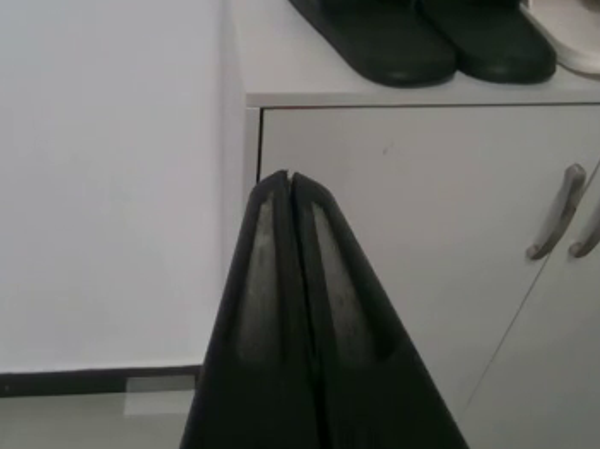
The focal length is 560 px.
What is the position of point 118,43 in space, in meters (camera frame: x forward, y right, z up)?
(0.635, -0.216, 0.215)

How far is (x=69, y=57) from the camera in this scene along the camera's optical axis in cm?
63.5

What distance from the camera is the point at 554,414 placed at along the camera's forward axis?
74.5 cm

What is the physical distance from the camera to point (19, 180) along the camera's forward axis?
2.389ft

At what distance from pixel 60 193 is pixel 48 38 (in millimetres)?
226

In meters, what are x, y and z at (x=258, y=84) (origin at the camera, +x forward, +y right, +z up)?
(0.369, -0.029, 0.094)

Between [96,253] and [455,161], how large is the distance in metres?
0.60

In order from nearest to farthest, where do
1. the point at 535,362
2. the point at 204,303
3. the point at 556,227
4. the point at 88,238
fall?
the point at 556,227 < the point at 535,362 < the point at 88,238 < the point at 204,303

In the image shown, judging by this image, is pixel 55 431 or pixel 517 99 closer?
pixel 517 99

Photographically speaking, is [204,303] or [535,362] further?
[204,303]

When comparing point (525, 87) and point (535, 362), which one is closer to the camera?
point (525, 87)

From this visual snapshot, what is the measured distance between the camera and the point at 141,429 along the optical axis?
1025 millimetres

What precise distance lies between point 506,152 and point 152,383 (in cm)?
85.4

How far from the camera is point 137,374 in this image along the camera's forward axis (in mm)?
1041

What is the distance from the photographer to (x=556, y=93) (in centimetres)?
40.8

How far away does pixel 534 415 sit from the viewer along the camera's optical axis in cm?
74.2

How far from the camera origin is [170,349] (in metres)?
1.02

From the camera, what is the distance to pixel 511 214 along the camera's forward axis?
1.575ft

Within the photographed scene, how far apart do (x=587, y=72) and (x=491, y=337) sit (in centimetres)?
28.9

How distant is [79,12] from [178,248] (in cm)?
37.8

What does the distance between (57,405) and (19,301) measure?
0.880 feet

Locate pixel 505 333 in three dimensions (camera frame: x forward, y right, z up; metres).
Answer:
(0.605, 0.210, -0.114)

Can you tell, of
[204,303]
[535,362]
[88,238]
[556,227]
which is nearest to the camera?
[556,227]
